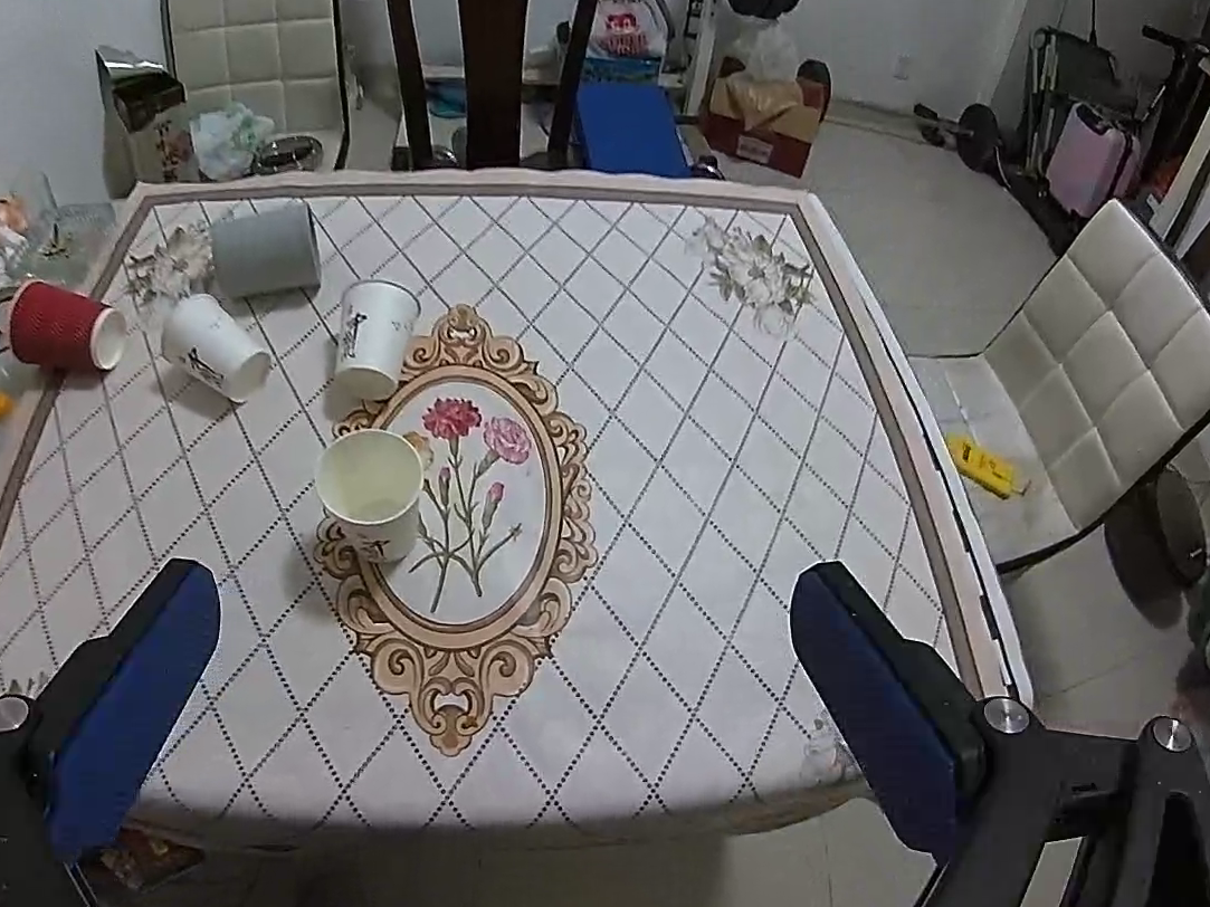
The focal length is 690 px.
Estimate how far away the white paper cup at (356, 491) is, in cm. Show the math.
Physical size ≈ 7.2 cm
Edges: (314, 488), (419, 497)
Size in pixels = √((419 − 314)² + (497 − 488)²) = 105 px
Distance = focal length × physical size / size in pixels = 690 × 7.2 / 105 = 47.3 cm
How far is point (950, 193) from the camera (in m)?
2.237
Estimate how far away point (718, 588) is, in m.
0.490
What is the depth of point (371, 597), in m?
0.479
